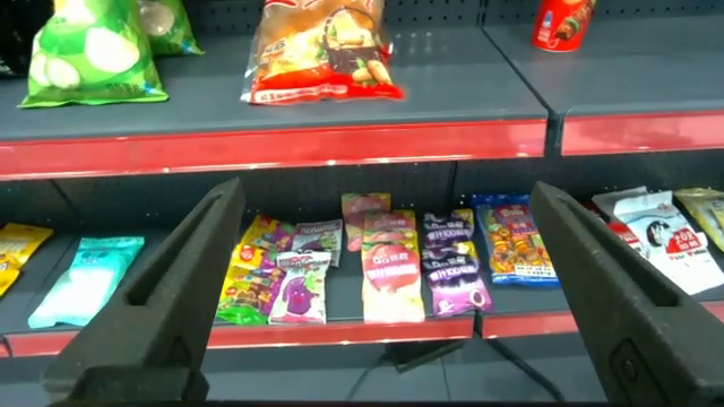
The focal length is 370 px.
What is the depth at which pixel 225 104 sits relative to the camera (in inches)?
16.74

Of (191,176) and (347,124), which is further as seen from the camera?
(191,176)

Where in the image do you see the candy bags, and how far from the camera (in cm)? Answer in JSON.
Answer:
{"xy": [395, 260], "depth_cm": 71.7}

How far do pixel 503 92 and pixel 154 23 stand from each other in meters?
0.470

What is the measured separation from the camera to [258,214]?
33.19 inches

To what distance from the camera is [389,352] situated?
0.999m

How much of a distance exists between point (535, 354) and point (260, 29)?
1015 millimetres

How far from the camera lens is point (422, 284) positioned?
711 millimetres

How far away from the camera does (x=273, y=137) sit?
0.386 metres

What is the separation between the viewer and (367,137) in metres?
0.386

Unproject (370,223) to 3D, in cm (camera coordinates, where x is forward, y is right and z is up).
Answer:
(80.9, 1.9, -2.6)

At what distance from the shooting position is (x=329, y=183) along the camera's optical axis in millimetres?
826

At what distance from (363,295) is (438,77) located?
41.3 cm

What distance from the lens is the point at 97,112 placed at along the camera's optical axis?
42.2cm

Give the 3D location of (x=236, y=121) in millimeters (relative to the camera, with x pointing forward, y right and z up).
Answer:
(391, -132, 95)

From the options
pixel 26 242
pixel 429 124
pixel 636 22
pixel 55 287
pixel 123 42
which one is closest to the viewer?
pixel 429 124

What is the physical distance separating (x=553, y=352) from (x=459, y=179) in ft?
1.892

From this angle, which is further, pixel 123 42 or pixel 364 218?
pixel 364 218
